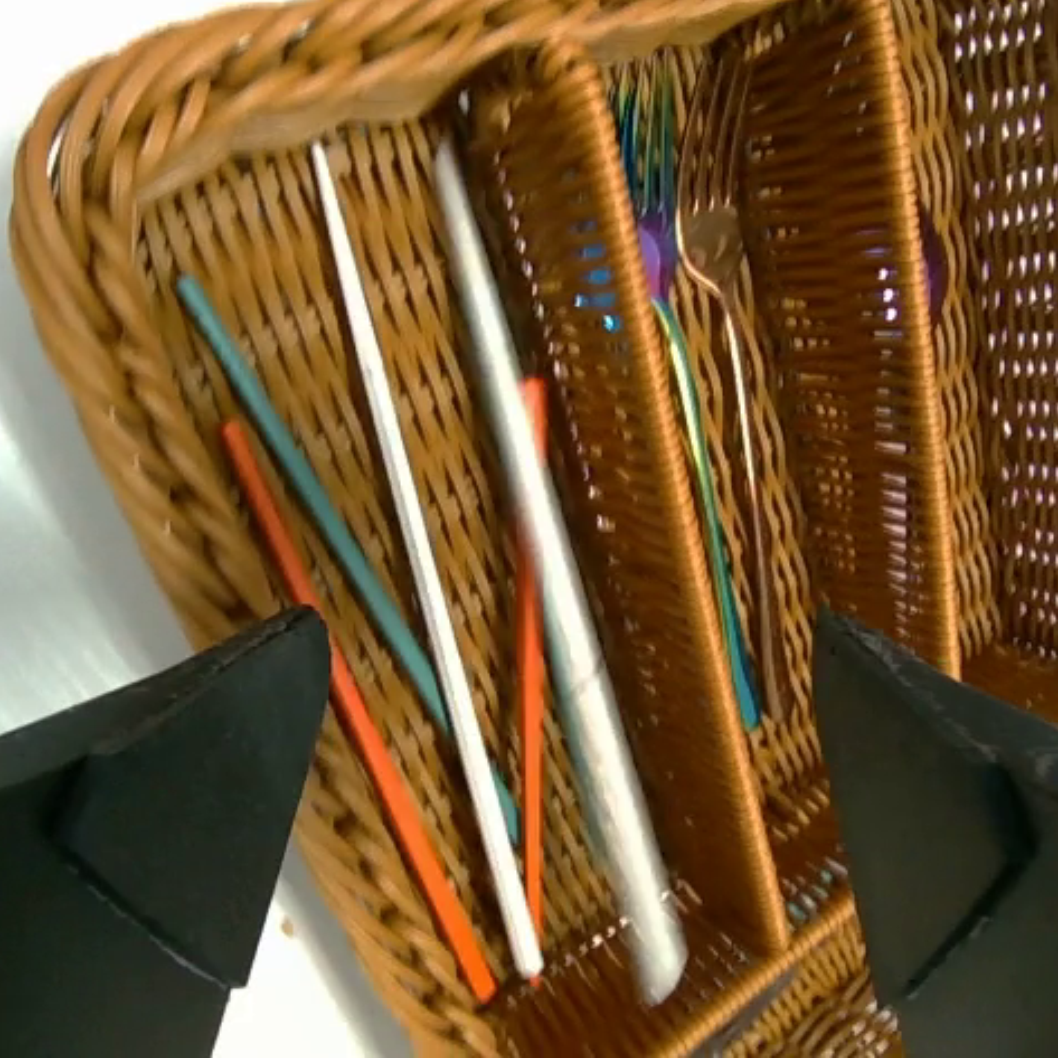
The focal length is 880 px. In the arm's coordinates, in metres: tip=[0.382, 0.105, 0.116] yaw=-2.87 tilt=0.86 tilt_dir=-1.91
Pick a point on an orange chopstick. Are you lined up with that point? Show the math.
Orange chopstick: pixel (285, 553)
Going straight down, the gripper lands at: (380, 531)
Gap right in the image: about -0.025 m
Gap up in the image: about -0.002 m
Image right, in the arm's axes = (cos(yaw), sin(yaw)) = (cos(-2.87), sin(-2.87)) = (-0.963, -0.268)
Image up, in the arm's axes = (-sin(yaw), cos(yaw)) = (0.268, -0.963)
Move = gap right * image right + gap up * image up = -0.025 * (-0.963, -0.268) + (-0.002) * (0.268, -0.963) = (0.024, 0.009) m
New position = tip + move = (0.382, 0.105) + (0.024, 0.009) = (0.406, 0.114) m
Distance to move = sqrt(0.024^2 + 0.009^2) = 0.026 m
Lined up (within 0.02 m)? 0.026 >= 0.02, so no
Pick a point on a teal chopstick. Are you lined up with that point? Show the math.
Teal chopstick: pixel (244, 381)
Going straight down, the gripper lands at: (380, 531)
Gap right in the image: about -0.031 m
Gap up in the image: about 0.039 m
Image right, in the arm's axes = (cos(yaw), sin(yaw)) = (cos(-2.87), sin(-2.87)) = (-0.963, -0.268)
Image up, in the arm's axes = (-sin(yaw), cos(yaw)) = (0.268, -0.963)
Move = gap right * image right + gap up * image up = -0.031 * (-0.963, -0.268) + 0.039 * (0.268, -0.963) = (0.040, -0.029) m
New position = tip + move = (0.382, 0.105) + (0.040, -0.029) = (0.422, 0.076) m
Distance to move = sqrt(0.040^2 + (-0.029)^2) = 0.049 m
Lined up (within 0.02 m)? 0.049 >= 0.02, so no
